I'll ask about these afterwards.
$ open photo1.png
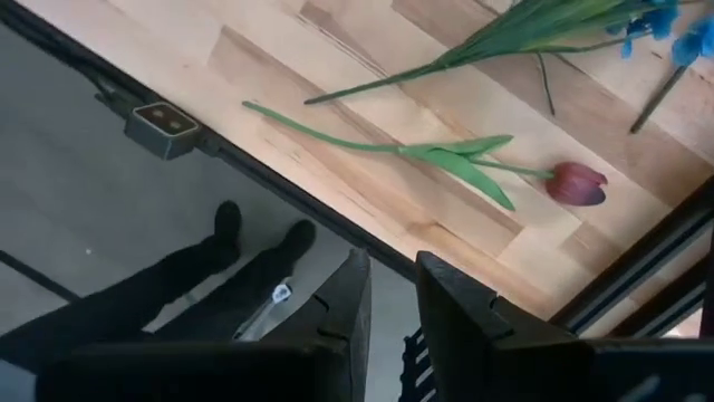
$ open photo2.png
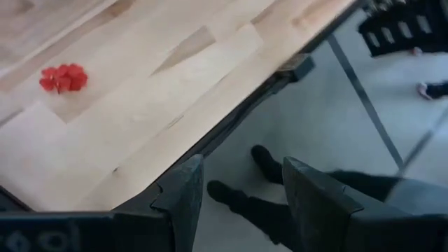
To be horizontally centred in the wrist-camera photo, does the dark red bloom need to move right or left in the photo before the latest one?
Left
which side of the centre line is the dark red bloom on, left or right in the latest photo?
Left
